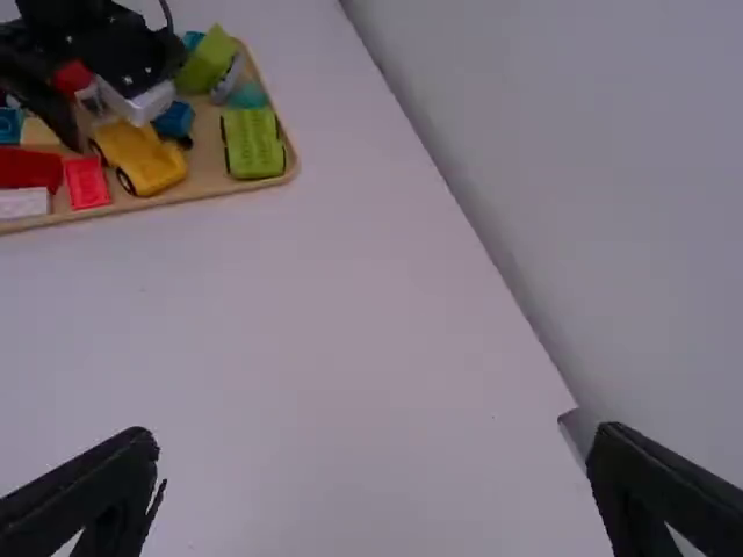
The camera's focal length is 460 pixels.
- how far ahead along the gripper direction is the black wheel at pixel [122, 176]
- 0.366m
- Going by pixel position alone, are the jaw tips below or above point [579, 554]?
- above
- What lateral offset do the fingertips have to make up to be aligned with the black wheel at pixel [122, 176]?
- left 0.244m
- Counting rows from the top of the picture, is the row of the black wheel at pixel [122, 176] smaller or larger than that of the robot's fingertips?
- smaller
